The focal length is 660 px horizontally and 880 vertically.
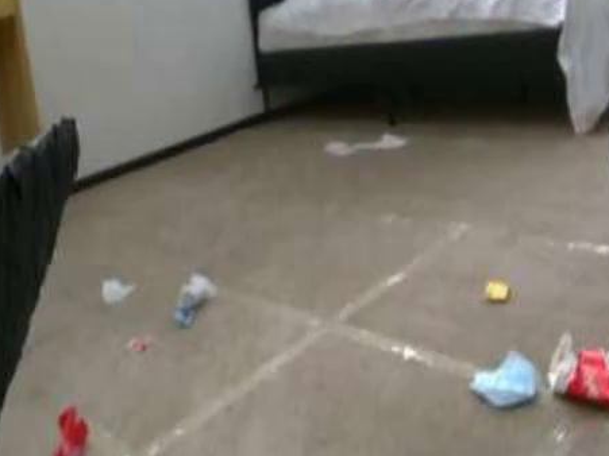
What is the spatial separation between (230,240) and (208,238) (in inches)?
3.41

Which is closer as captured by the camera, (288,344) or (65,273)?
(288,344)

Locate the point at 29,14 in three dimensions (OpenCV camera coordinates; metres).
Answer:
(-1.272, -0.742, 2.952)

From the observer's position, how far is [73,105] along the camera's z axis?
10.172ft

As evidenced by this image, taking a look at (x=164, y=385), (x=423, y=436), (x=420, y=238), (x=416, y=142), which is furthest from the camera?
(x=416, y=142)

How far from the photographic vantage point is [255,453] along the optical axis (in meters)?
1.20

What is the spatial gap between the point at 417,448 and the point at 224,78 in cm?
285.3

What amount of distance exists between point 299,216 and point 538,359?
113.4 centimetres

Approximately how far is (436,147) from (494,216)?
33.86 inches

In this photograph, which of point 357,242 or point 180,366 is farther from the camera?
point 357,242

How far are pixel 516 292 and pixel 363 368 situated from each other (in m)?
0.43

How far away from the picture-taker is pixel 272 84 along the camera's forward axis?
12.865ft

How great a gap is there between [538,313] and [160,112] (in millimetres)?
2458

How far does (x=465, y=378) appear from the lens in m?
1.29

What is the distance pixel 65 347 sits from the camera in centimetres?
171.8

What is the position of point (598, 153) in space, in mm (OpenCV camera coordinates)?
(1051, -205, 2348)

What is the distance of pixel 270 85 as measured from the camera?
12.867 ft

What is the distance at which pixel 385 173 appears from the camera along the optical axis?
8.480ft

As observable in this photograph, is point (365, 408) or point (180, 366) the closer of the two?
point (365, 408)

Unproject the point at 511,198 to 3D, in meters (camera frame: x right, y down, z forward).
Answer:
(0.658, -0.074, 2.105)

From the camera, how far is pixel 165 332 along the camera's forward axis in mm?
1702

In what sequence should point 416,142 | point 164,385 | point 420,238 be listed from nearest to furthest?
point 164,385, point 420,238, point 416,142

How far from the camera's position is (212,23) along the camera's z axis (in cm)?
367.8
